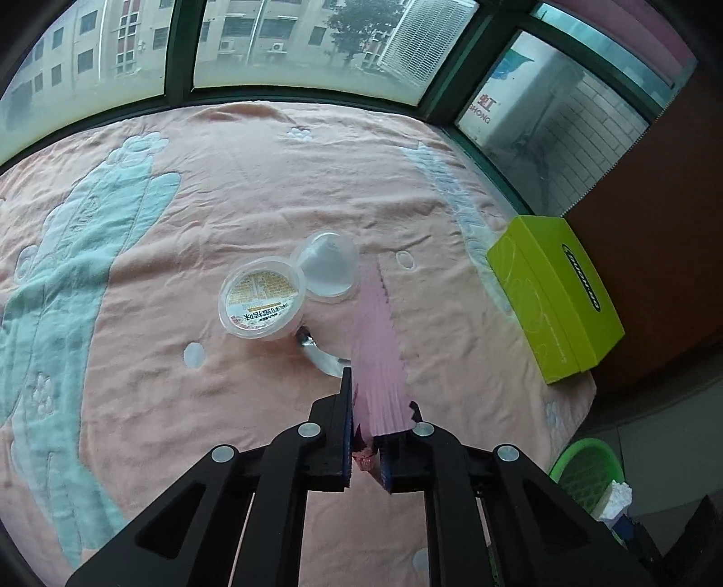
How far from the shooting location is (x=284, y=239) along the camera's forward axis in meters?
0.27

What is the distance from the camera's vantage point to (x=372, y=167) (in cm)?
38.5

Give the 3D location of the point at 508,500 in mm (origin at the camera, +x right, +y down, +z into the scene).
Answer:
(36, 47, 48)

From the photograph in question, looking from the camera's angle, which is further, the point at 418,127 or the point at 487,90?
the point at 487,90

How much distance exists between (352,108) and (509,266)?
1.517 feet

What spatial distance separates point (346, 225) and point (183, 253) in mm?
177

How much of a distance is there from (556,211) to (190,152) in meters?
1.21

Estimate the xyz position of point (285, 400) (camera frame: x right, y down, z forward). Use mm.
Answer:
(-57, 71, 196)

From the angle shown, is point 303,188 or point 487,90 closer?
point 303,188

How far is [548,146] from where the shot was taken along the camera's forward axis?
2.574 ft

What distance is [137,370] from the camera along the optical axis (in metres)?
0.16

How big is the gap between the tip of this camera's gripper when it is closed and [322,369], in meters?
0.09

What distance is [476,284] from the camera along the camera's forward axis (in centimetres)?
33.5

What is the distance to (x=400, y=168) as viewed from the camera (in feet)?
1.35

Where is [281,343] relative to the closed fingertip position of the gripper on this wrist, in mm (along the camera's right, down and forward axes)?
(-64, -5, 87)

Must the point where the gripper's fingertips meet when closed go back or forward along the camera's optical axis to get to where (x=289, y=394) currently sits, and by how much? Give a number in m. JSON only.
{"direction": "forward", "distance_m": 0.069}

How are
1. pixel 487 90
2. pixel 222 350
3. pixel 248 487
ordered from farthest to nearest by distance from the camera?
pixel 487 90, pixel 222 350, pixel 248 487

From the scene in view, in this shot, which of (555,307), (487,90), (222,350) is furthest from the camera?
(487,90)

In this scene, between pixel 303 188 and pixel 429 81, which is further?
pixel 429 81

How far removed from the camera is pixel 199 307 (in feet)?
0.67

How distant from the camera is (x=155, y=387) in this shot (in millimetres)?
162

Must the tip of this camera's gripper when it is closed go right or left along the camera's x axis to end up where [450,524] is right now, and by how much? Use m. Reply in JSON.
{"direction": "right", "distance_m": 0.019}

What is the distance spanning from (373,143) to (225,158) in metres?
0.26

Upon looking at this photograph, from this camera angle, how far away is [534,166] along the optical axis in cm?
83.0

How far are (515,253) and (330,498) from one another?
34.4cm

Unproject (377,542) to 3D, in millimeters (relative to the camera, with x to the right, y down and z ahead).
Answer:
(13, 184, 160)

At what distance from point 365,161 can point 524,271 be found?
280 mm
